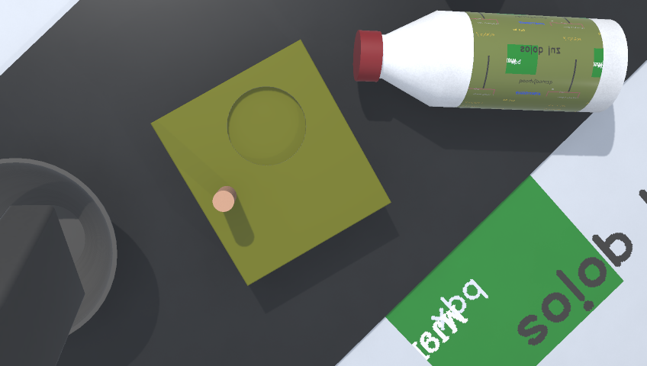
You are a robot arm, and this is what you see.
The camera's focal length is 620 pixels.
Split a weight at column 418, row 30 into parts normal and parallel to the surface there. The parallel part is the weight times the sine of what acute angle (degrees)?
49°.

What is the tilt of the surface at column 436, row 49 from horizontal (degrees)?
27°.

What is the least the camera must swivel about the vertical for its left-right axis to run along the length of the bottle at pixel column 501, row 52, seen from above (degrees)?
2°.

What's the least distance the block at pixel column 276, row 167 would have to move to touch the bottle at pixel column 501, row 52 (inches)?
0.7 inches.

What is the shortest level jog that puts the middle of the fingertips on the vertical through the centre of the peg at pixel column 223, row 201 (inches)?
1.7 inches.

